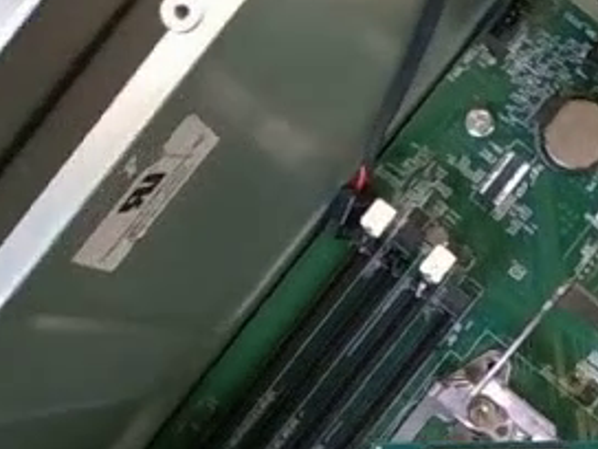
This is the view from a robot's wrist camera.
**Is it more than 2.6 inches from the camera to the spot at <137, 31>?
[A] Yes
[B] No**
A

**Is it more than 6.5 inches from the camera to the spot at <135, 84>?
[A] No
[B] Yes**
A

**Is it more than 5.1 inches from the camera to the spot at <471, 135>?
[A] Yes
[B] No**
A

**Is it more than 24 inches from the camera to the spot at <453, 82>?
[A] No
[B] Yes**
A

